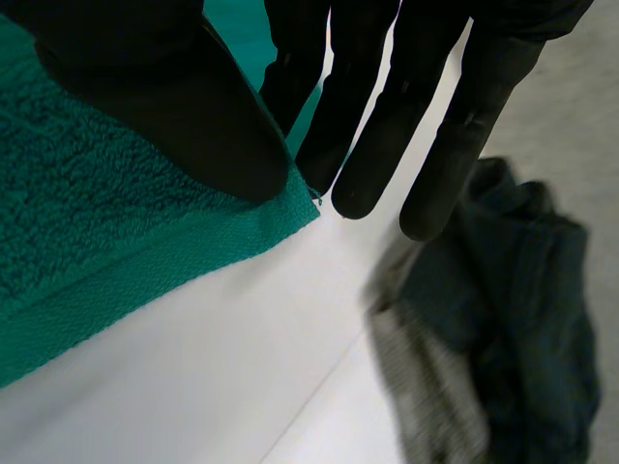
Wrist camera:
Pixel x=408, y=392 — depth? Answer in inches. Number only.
11.4
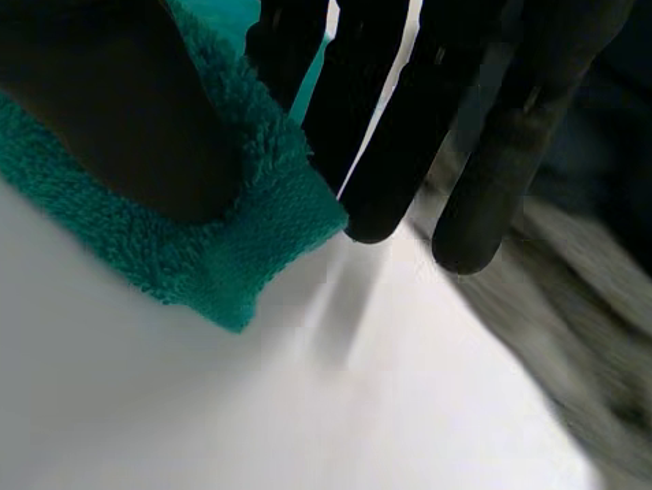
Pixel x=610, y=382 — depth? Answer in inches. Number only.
9.3
